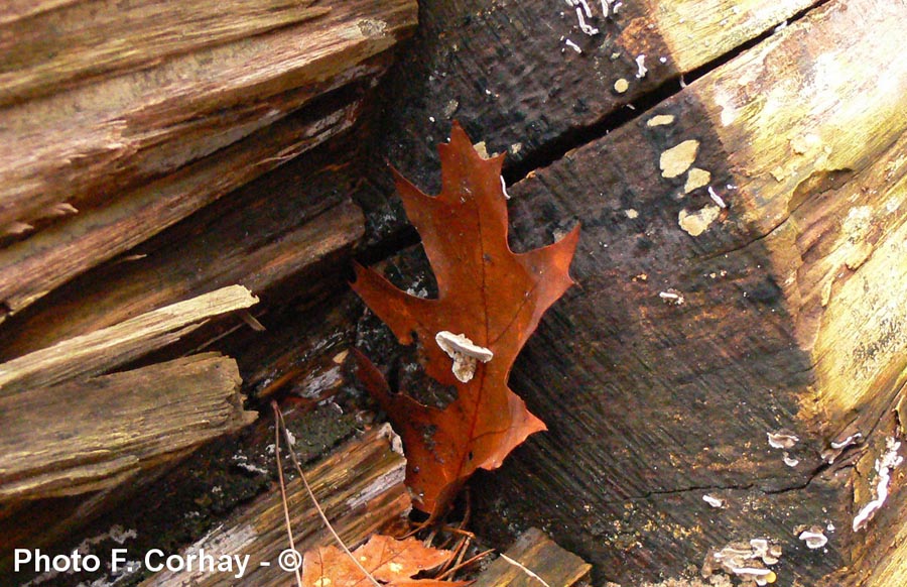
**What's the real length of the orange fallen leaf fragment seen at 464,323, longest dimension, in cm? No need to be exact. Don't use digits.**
Thirteen centimetres

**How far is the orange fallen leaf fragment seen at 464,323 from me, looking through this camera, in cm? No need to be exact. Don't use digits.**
Forty-one centimetres

